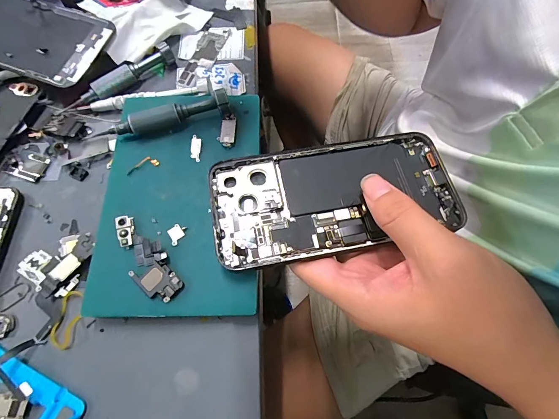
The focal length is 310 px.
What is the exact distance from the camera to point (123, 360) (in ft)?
0.632

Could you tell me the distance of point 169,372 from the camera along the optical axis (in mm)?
190

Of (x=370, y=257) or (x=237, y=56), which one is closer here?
(x=370, y=257)

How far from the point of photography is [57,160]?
244 mm

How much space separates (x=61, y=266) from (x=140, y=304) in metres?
0.069

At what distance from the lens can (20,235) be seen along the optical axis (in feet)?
0.731

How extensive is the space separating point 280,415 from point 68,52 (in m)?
0.414

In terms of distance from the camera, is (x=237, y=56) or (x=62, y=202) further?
(x=237, y=56)

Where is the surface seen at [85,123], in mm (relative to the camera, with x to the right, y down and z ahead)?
(-160, -71, 256)

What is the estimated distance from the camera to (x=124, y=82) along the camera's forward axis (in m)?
0.265

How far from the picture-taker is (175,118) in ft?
0.748

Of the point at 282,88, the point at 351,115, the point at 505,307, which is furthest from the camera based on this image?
the point at 282,88

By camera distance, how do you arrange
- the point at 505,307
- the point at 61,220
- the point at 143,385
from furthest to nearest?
1. the point at 61,220
2. the point at 143,385
3. the point at 505,307

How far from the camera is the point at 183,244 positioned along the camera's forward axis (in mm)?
203

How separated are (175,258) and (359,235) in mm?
118

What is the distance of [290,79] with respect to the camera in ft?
2.194

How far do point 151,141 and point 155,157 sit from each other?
0.014 m

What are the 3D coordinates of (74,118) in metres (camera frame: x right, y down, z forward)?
(-0.171, -0.076, 0.258)

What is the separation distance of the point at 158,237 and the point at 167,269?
0.080ft

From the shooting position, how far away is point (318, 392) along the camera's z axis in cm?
37.4

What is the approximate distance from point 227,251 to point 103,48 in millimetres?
211

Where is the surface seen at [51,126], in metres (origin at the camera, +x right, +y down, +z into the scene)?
(-0.186, -0.067, 0.253)

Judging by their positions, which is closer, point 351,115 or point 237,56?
point 237,56
